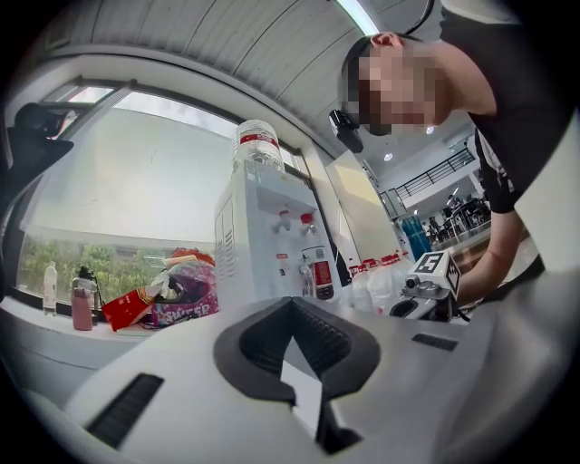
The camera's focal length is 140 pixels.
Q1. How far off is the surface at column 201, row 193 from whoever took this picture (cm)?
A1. 85 centimeters.

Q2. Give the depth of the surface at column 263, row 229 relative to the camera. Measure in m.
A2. 0.33 meters.

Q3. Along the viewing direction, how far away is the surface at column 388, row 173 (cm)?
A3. 591 centimeters.

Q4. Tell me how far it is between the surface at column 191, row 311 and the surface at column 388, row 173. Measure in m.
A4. 8.44 meters.

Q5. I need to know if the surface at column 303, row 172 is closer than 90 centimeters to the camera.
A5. Nope.

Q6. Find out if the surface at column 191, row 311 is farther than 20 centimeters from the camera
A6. Yep.

